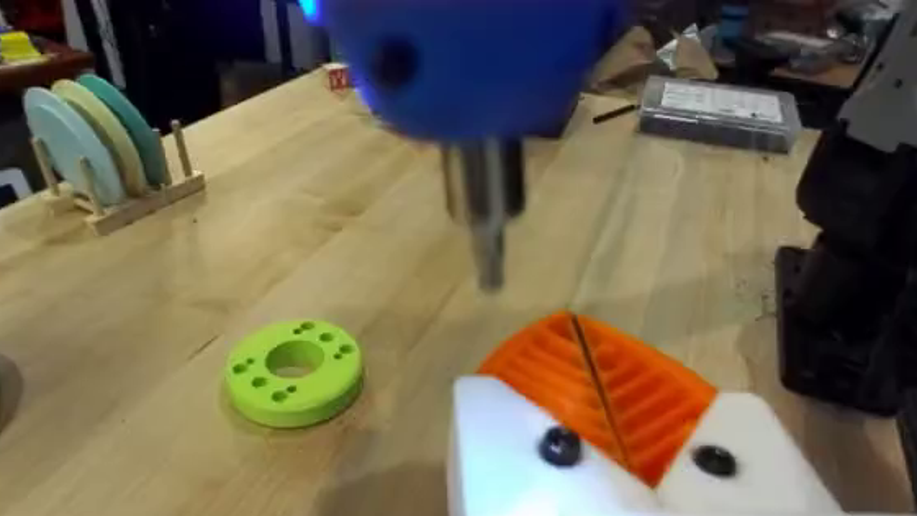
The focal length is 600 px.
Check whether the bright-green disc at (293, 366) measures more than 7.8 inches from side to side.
no

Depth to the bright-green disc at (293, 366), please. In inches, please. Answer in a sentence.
Measured from the camera, the bright-green disc at (293, 366) is 16.1 inches away.

